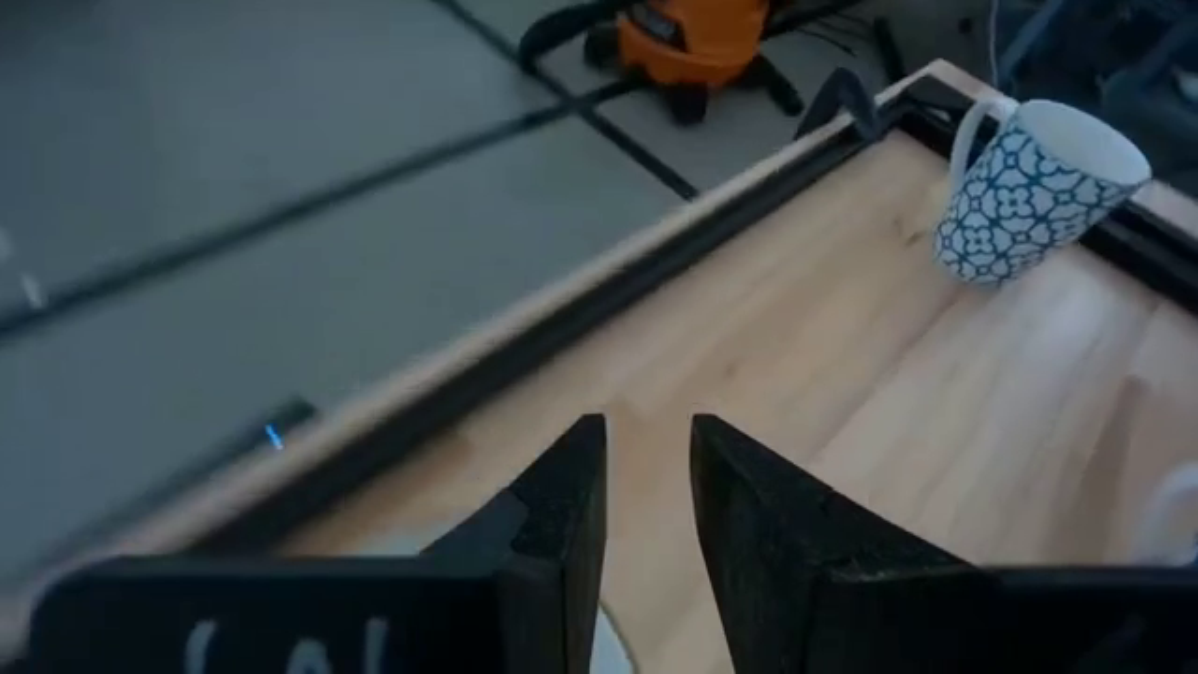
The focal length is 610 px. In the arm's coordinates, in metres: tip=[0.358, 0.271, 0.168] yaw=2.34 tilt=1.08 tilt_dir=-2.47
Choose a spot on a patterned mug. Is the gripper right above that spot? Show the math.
Patterned mug: pixel (1021, 188)
Spot straight below the gripper: below the picture
Error right in the picture ~ 0.269 m
Error up in the picture ~ 0.263 m
Picture right, in the arm's axes = (cos(yaw), sin(yaw)) = (cos(2.34), sin(2.34)) = (-0.696, 0.718)
Picture up, in the arm's axes = (-sin(yaw), cos(yaw)) = (-0.718, -0.696)
Move = error right * picture right + error up * picture up = 0.269 * (-0.696, 0.718) + 0.263 * (-0.718, -0.696) = (-0.376, 0.010) m
Goal = tip + move = (0.358, 0.271) + (-0.376, 0.010) = (-0.018, 0.281) m
Distance to move = sqrt((-0.376)**2 + 0.010**2) = 0.376 m
Lined up (within 0.02 m)? 0.376 >= 0.02, so no
